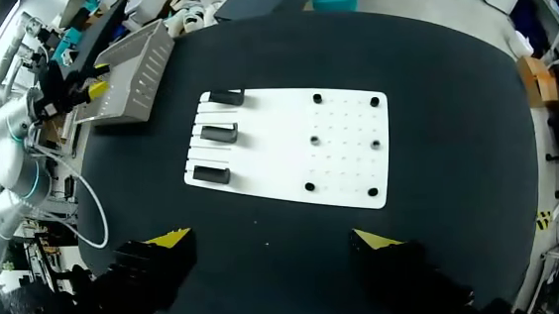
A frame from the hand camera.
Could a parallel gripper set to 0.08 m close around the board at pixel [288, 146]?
no
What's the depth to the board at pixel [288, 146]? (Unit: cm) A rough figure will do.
28
